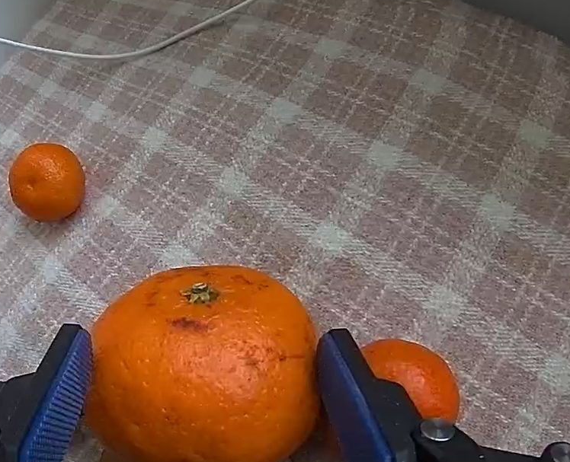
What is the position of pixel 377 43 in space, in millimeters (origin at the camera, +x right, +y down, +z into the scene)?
(43, -82, 194)

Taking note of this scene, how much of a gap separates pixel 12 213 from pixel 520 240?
0.778ft

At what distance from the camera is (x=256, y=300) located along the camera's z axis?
12.6 centimetres

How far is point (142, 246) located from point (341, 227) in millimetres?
83

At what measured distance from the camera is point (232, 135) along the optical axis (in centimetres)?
19.7

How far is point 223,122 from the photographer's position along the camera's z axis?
200 millimetres

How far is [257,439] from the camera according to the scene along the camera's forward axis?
10.9 cm

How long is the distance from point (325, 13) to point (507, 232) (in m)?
0.131

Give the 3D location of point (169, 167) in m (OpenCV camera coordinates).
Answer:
(-0.050, -0.028, 0.201)

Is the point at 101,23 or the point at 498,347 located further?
the point at 101,23

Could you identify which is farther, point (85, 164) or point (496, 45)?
point (85, 164)

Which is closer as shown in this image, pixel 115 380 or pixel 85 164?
pixel 115 380

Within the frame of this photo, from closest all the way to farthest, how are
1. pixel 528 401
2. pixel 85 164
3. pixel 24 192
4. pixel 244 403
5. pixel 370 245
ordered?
pixel 244 403 → pixel 528 401 → pixel 370 245 → pixel 24 192 → pixel 85 164

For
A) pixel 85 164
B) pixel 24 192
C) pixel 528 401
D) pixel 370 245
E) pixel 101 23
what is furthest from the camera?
pixel 101 23

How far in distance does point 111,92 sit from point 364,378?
202 millimetres

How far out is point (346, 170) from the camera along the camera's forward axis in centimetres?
17.8

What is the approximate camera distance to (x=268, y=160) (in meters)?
0.188

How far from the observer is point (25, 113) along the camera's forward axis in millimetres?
244

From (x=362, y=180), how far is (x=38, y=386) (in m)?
0.131

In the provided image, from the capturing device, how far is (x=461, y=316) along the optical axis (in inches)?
5.88

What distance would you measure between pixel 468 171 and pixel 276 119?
0.082 meters

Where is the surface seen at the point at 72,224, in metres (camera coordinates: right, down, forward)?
(-0.099, -0.003, 0.204)

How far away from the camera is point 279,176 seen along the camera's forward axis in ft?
0.604
